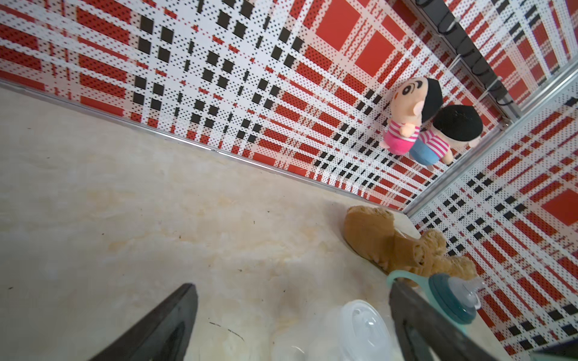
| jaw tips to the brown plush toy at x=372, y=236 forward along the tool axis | 28 centimeters |
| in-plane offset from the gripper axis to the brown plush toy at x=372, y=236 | right: 18 centimeters, then down: 22 centimeters |
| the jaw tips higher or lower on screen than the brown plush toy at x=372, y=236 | lower |
